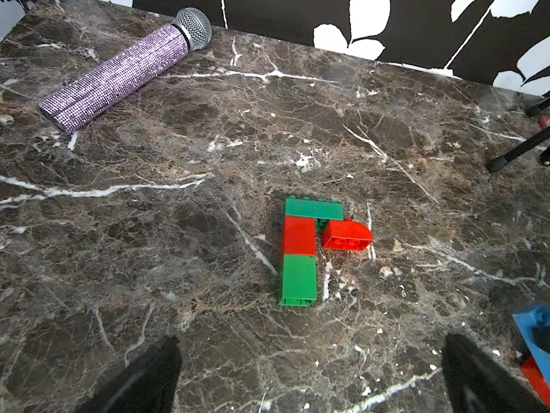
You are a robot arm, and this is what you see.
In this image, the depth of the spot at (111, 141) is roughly 0.332 m.
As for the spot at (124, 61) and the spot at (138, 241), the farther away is the spot at (124, 61).
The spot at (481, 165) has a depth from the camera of 0.390 m.
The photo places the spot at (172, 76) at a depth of 0.393 m.
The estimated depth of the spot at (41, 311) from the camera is 0.252 m.
